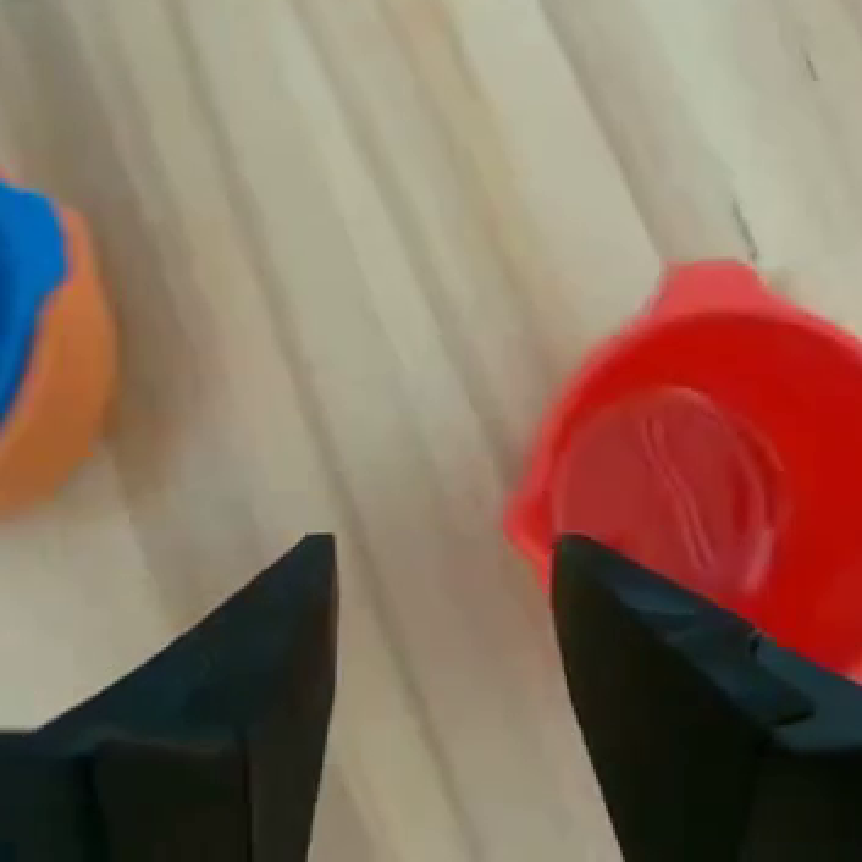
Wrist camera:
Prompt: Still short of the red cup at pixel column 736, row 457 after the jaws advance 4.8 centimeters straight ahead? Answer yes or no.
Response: Yes.

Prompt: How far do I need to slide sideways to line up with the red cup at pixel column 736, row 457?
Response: 0.075 meters to the right.

